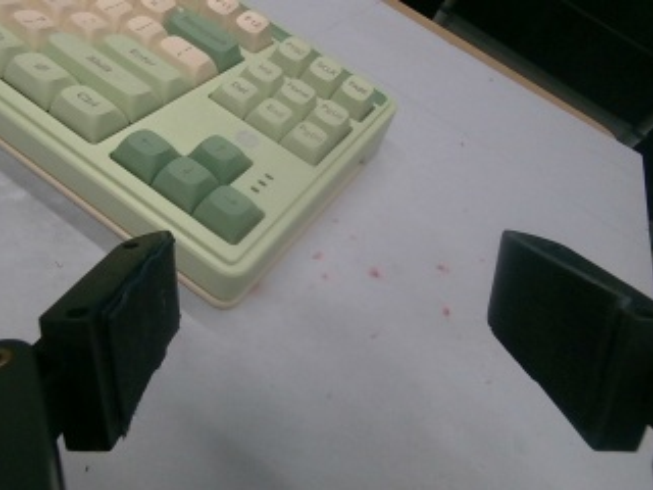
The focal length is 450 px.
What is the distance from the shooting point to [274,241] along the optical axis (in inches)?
6.41

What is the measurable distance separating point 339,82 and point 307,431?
16.4 cm

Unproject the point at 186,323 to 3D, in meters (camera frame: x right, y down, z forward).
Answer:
(-0.049, 0.027, 0.151)

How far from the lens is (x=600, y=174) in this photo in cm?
36.9

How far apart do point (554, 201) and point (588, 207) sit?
34mm

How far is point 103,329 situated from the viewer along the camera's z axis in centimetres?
6.5

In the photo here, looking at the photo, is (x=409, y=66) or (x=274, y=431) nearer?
(x=274, y=431)

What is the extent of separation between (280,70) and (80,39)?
8.6cm

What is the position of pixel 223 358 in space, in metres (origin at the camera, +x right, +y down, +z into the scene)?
(-0.035, 0.038, 0.148)

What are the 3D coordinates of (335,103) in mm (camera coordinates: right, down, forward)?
(4, -70, 221)

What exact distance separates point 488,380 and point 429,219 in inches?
3.54

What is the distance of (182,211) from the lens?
15.3 centimetres

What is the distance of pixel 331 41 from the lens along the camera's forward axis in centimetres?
33.8

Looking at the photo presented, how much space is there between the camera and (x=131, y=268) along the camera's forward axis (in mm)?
78

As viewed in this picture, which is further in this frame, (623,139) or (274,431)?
(623,139)

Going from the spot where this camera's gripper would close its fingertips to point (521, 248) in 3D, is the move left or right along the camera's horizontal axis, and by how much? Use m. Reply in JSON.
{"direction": "right", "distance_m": 0.038}

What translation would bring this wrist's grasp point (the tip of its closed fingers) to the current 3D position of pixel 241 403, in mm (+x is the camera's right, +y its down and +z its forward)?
(-29, 45, 29)

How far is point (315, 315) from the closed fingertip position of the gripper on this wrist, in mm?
66

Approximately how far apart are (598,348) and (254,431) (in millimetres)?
101

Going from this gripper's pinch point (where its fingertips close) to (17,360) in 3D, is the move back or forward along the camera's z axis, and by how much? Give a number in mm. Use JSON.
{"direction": "back", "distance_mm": 53}

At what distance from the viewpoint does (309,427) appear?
0.477 ft

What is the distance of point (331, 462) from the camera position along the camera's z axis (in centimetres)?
14.2

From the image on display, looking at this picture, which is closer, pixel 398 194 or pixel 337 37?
pixel 398 194

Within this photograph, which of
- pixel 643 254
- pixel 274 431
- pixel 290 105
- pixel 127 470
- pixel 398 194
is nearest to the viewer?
pixel 127 470

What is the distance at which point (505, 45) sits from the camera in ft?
5.031

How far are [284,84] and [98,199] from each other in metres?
0.099

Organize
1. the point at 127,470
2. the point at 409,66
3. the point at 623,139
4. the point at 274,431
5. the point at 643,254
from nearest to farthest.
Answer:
1. the point at 127,470
2. the point at 274,431
3. the point at 643,254
4. the point at 409,66
5. the point at 623,139
